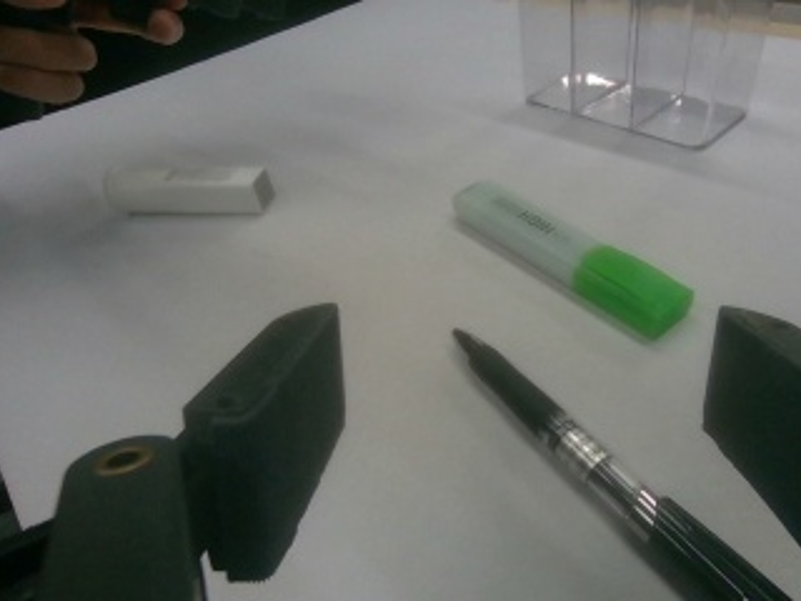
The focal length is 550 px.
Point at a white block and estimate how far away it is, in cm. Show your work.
Location: (188, 191)
Edge pixels: (106, 190), (274, 190)
Span in the image = 274 - 106 = 168 px
True span ~ 9.4 cm
Depth = focal length * true span / span in the image = 550 * 9.4 / 168 = 30.8 cm
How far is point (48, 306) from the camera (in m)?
0.255
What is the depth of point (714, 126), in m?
0.289
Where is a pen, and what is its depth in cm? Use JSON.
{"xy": [571, 439], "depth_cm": 16.2}
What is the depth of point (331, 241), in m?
0.269
